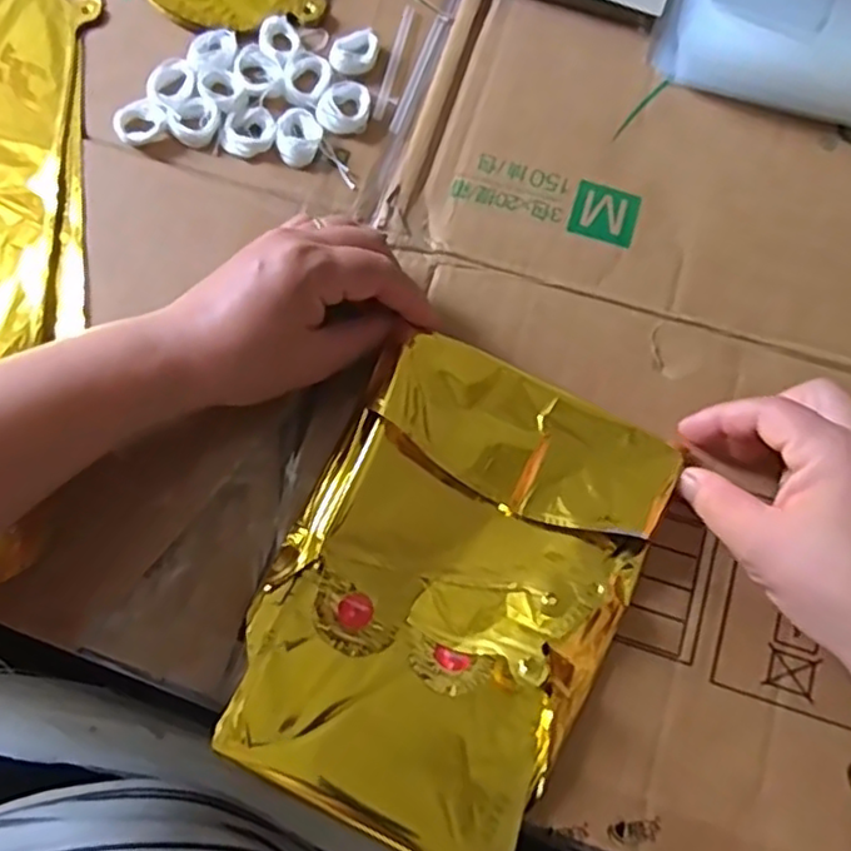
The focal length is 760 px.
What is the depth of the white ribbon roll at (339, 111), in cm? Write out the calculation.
Opposite edges: (315, 107), (371, 107)
True span ~ 3.1 cm
Span in the image = 371 - 315 = 56 px
Distance = focal length * true span / span in the image = 760 * 3.1 / 56 = 42.1 cm
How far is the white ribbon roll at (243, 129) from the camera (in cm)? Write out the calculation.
Opposite edges: (218, 135), (275, 135)
True span ~ 3.1 cm
Span in the image = 275 - 218 = 57 px
Distance = focal length * true span / span in the image = 760 * 3.1 / 57 = 41.3 cm
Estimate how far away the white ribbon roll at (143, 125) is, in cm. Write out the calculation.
Opposite edges: (114, 132), (165, 113)
True span ~ 3.0 cm
Span in the image = sqrt((165 - 114)**2 + (132 - 113)**2) = 54 px
Distance = focal length * true span / span in the image = 760 * 3.0 / 54 = 42.2 cm
